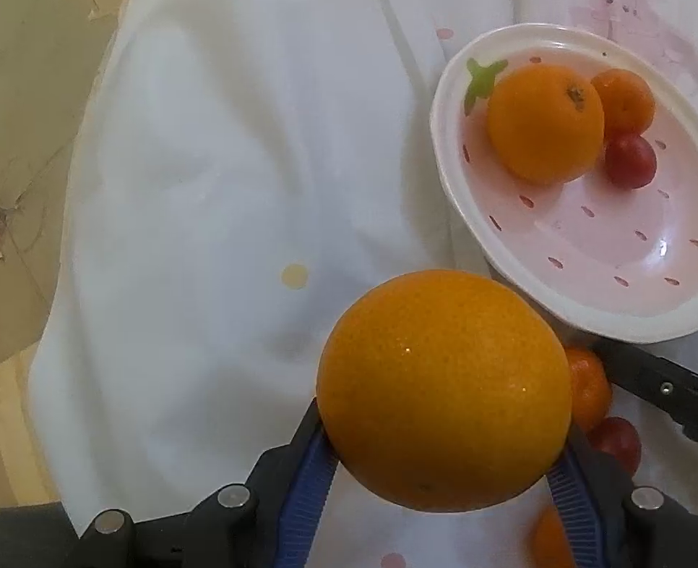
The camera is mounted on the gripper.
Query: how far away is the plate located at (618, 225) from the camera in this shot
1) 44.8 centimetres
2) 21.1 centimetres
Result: 2
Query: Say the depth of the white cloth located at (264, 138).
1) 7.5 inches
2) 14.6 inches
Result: 1
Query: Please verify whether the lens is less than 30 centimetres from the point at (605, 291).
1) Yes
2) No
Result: 1
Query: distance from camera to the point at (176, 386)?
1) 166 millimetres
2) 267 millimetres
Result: 1
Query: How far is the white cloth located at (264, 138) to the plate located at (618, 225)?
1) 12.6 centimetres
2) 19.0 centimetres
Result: 2
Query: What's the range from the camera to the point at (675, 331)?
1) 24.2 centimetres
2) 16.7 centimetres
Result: 2
